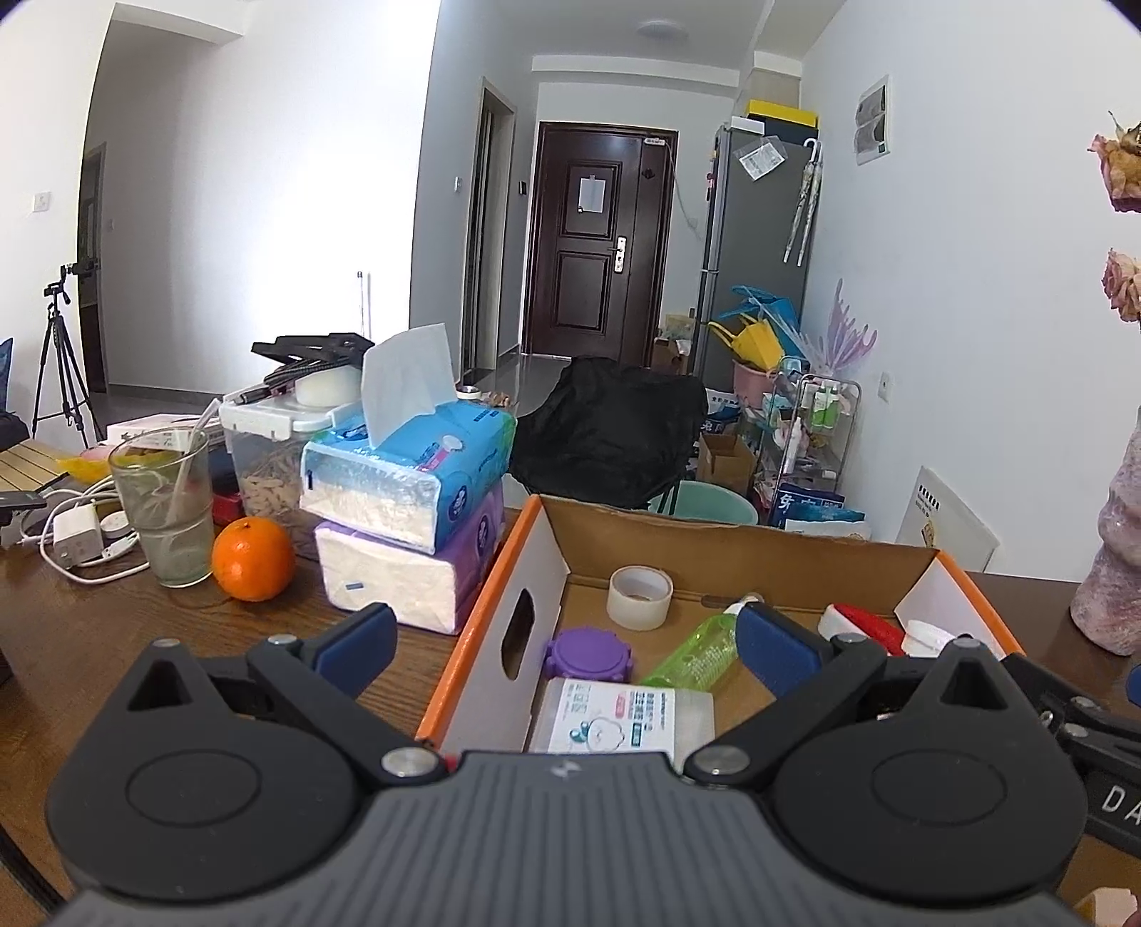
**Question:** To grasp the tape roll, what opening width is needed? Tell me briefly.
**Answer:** Probably around 4.3 centimeters.

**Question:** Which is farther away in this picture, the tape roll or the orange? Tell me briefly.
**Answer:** Looks like the tape roll.

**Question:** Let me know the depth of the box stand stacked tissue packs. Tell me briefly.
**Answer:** 30.0 centimeters or so.

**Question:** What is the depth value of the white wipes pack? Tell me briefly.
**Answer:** 23.1 centimeters from the camera.

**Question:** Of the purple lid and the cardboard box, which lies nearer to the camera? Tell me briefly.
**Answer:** Going with the purple lid.

